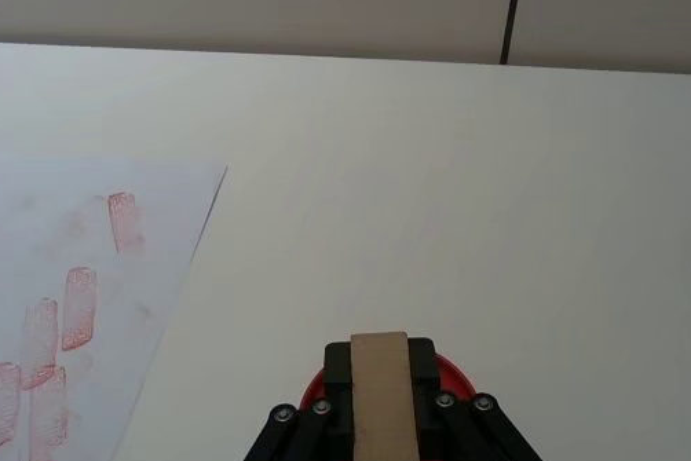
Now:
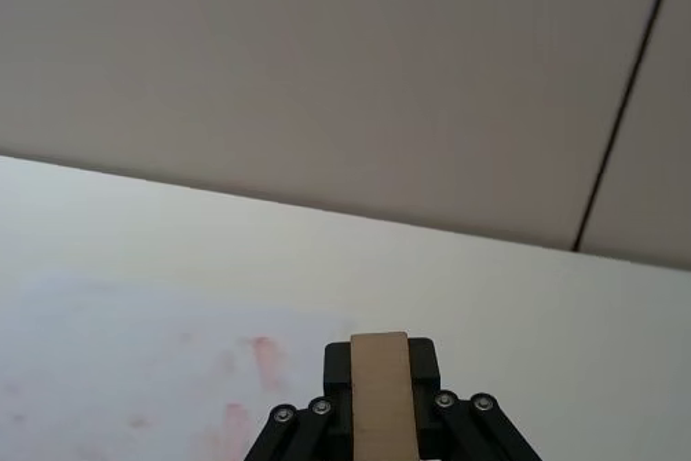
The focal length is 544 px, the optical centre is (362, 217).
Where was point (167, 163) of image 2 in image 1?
[7, 15]
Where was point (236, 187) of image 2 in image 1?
[97, 37]
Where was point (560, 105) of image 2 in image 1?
out of view
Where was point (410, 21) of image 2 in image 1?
out of view
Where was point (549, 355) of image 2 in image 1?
[465, 175]
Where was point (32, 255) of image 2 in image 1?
out of view
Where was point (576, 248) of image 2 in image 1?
[502, 61]
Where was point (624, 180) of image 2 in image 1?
out of view
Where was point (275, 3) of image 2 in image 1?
out of view
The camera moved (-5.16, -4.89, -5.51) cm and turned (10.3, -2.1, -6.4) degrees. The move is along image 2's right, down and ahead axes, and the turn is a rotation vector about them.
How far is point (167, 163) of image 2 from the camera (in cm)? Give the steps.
Match in image 1: (7, 15)
Lens distortion: small
Without the rotation = (7, 15) rotated by (-10.3, 2.1, 6.4) degrees = (70, 90)
Disparity in x = 70 - 167 = -97 px
Pixels from centre = 70 - 362 = -292 px
Depth = (focal length * move right - pixels from centre * move ahead) / disparity = (544 * (-5.16) - (-292) * (-5.51)) / (-97) = (-2807.04 - 1608.92) / (-97) = -4415.96 / (-97) = 45.5 cm
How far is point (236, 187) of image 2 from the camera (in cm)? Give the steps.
Match in image 1: (97, 37)
Lens distortion: small
Without the rotation = (97, 37) rotated by (-10.3, 2.1, 6.4) degrees = (147, 117)
Disparity in x = 147 - 236 = -89 px
Pixels from centre = 147 - 362 = -215 px
Depth = (focal length * move right - pixels from centre * move ahead) / disparity = (544 * (-5.16) - (-215) * (-5.51)) / (-89) = (-2807.04 - 1184.65) / (-89) = -3991.69 / (-89) = 44.9 cm
